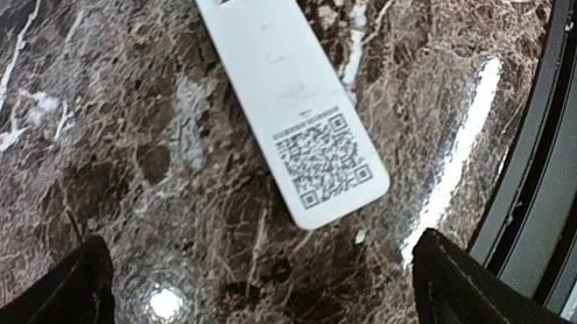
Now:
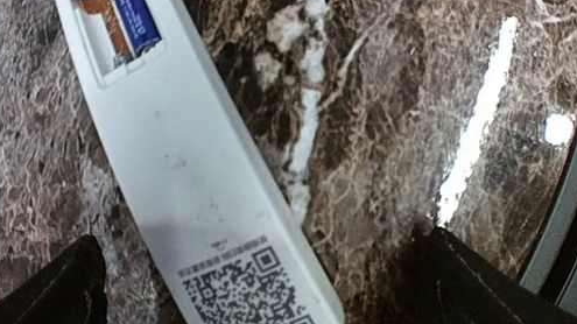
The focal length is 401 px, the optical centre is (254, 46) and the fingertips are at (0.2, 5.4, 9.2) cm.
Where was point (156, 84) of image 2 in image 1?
[261, 10]
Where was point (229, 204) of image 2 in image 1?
[313, 85]
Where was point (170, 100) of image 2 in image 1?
[272, 20]
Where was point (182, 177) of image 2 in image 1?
[280, 68]
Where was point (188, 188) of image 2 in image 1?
[284, 75]
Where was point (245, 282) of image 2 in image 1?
[323, 140]
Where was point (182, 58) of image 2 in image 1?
out of view
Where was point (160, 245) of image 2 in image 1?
[261, 116]
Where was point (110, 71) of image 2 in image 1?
[221, 3]
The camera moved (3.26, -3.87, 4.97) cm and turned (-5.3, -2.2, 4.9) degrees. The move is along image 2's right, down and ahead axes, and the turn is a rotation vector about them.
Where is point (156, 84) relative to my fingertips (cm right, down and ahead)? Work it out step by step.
Match in image 1: (261, 10)
Lens distortion: small
Without the rotation = (261, 10) rotated by (5.3, 2.2, -4.9) degrees = (272, -29)
Parallax in x = 272 - 156 = 116 px
Pixels from centre = 272 - 254 = 18 px
Depth = (focal length * move right - pixels from centre * move ahead) / parallax = (401 * 3.26 - 18 * 4.97) / 116 = (1307.26 - 89.46) / 116 = 1217.8 / 116 = 10.5 cm
Right of the camera = (x - centre x) * depth / focal length = (156 - 254) * 10.5 / 401 = -2.6 cm
Down from the camera = (y - centre y) * depth / focal length = (84 - 46) * 10.5 / 401 = 1.0 cm
Offset = (right, down, depth) - fingertips = (-2.6, 1.0, 10.5) - (0.2, 5.4, 9.2) = (-2.8, -4.4, 1.3) cm
If I closed now, would that point be between the fingertips? no
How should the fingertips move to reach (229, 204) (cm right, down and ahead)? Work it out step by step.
Match in image 1: (313, 85)
Lens distortion: small
Without the rotation = (313, 85) rotated by (5.3, 2.2, -4.9) degrees = (330, 42)
Parallax in y = 42 - 204 = -162 px
Pixels from centre = 42 - 46 = -4 px
Depth = (focal length * move down - pixels from centre * move ahead) / parallax = (401 * (-3.87) - (-4) * 4.97) / (-162) = (-1551.87 - (-19.88)) / (-162) = -1531.99 / (-162) = 9.5 cm
Right of the camera: about -0.6 cm
Down from the camera: about 3.9 cm
Offset = (right, down, depth) - fingertips = (-0.6, 3.9, 9.5) - (0.2, 5.4, 9.2) = (-0.8, -1.5, 0.3) cm
If I closed now, would that point be between the fingertips? maybe
